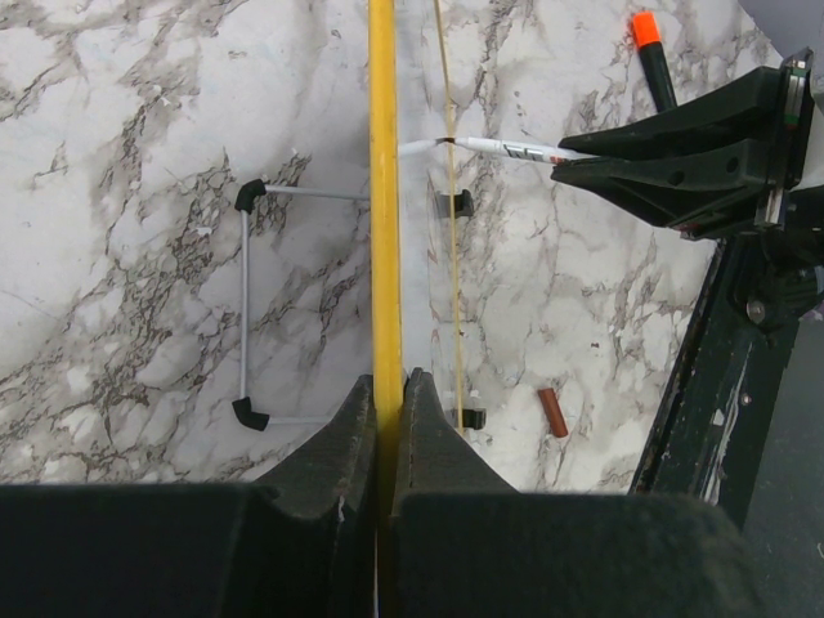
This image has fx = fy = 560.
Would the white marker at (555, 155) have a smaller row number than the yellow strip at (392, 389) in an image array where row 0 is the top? yes
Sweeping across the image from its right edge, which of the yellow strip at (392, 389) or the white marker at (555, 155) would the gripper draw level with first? the white marker
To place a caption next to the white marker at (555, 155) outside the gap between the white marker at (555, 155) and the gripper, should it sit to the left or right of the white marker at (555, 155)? right
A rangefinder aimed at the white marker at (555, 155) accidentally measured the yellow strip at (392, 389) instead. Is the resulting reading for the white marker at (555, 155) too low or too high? too low
